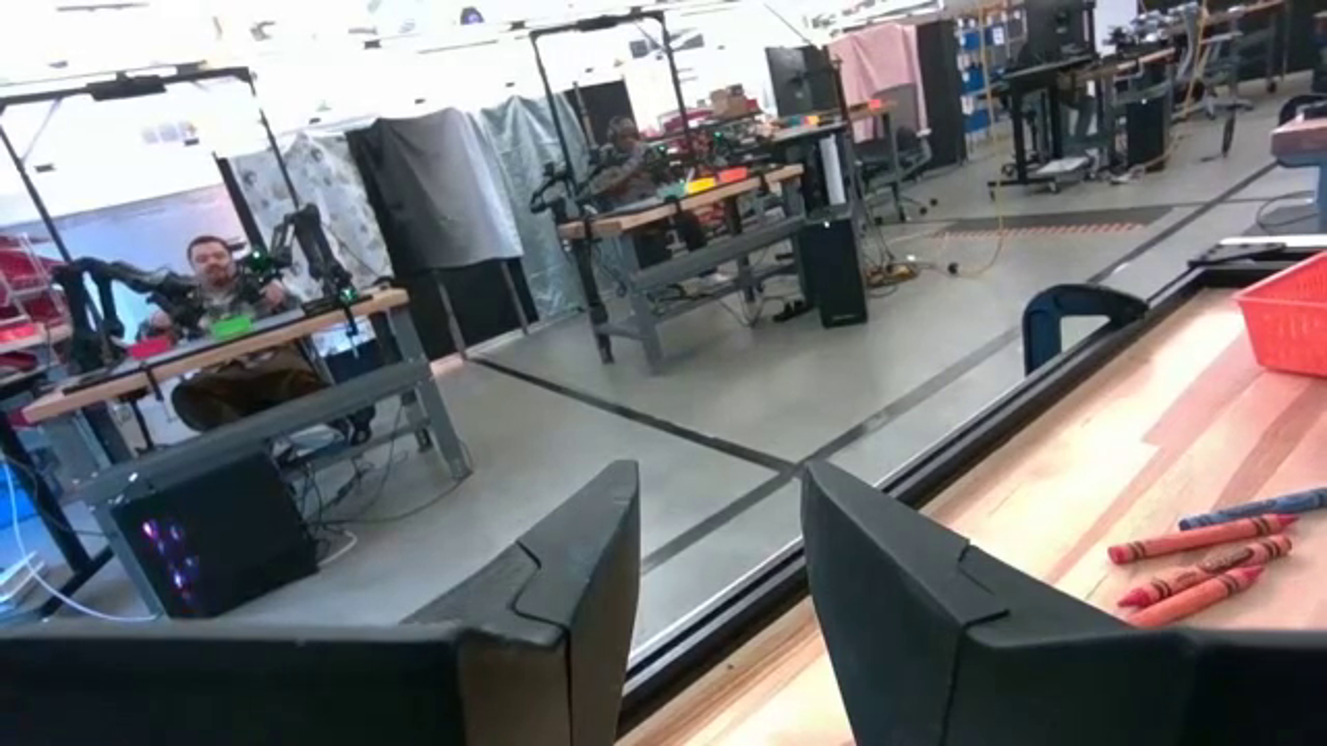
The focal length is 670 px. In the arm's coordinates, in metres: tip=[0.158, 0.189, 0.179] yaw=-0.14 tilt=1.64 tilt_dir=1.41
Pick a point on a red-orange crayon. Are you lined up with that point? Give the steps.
Red-orange crayon: at (1265, 525)
Going straight down, the gripper lands: below the picture
Offset right in the picture ≈ 0.252 m
Offset up in the picture ≈ 0.200 m
Picture right, in the arm's axes = (cos(yaw), sin(yaw)) = (cos(-0.14), sin(-0.14)) = (0.990, -0.140)
Picture up, in the arm's axes = (-sin(yaw), cos(yaw)) = (0.140, 0.990)
Move = offset right × picture right + offset up × picture up = 0.252 × (0.990, -0.140) + 0.200 × (0.140, 0.990) = (0.277, 0.163) m
Goal = tip + move = (0.158, 0.189) + (0.277, 0.163) = (0.435, 0.352) m
Length of the move = √(0.277² + 0.163²) = 0.321 m
Lined up (within 0.02 m)? 0.321 ≥ 0.02, so no
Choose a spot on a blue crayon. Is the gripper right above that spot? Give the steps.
Blue crayon: at (1224, 517)
Going straight down, the gripper lands: below the picture
Offset right in the picture ≈ 0.241 m
Offset up in the picture ≈ 0.213 m
Picture right, in the arm's axes = (cos(yaw), sin(yaw)) = (cos(-0.14), sin(-0.14)) = (0.990, -0.140)
Picture up, in the arm's axes = (-sin(yaw), cos(yaw)) = (0.140, 0.990)
Move = offset right × picture right + offset up × picture up = 0.241 × (0.990, -0.140) + 0.213 × (0.140, 0.990) = (0.268, 0.177) m
Goal = tip + move = (0.158, 0.189) + (0.268, 0.177) = (0.426, 0.366) m
Length of the move = √(0.268² + 0.177²) = 0.321 m
Lined up (within 0.02 m)? 0.321 ≥ 0.02, so no
